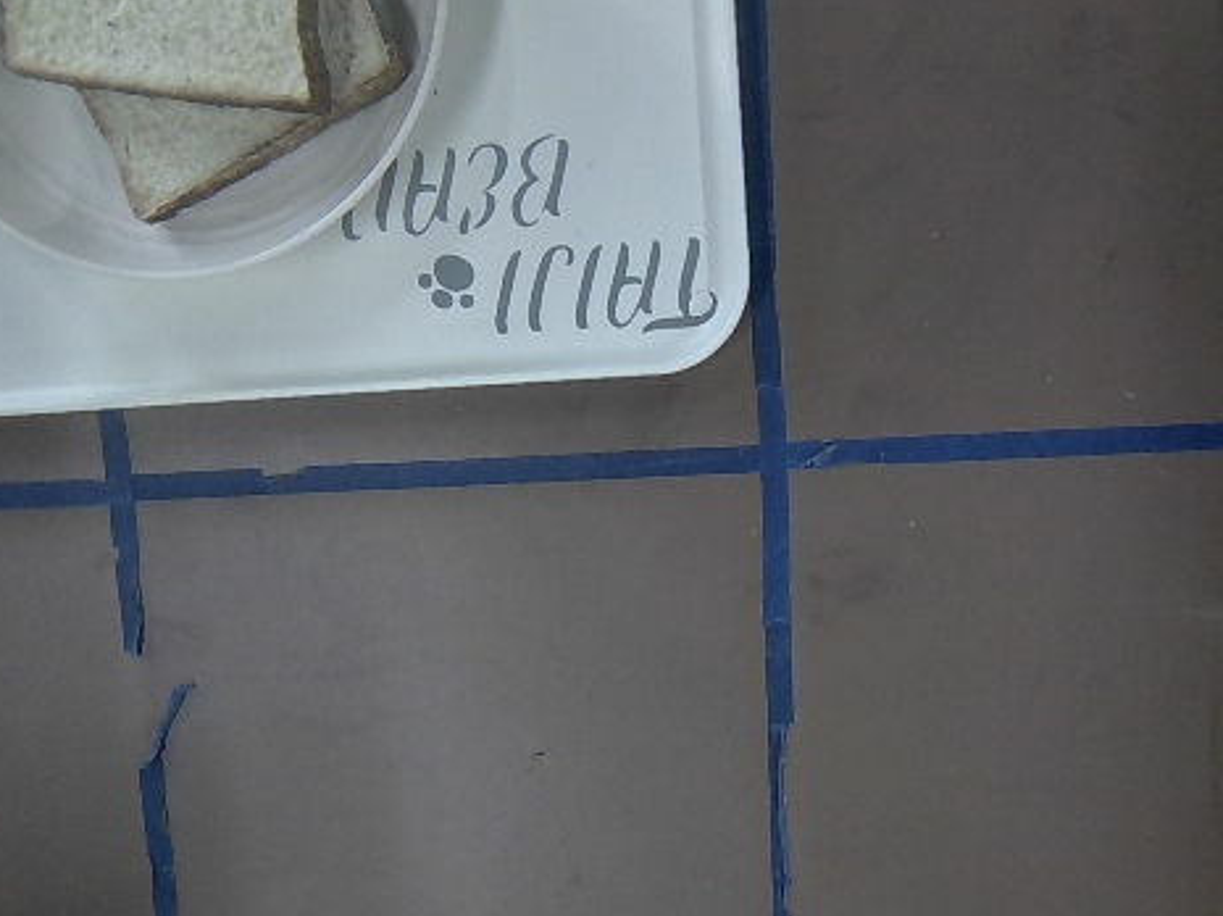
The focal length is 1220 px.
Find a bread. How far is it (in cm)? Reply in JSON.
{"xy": [167, 11], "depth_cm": 39.6}
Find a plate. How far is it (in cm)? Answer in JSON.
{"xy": [17, 138], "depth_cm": 43.9}
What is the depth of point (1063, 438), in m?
0.45
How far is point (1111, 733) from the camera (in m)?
0.46
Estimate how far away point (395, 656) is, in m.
0.46
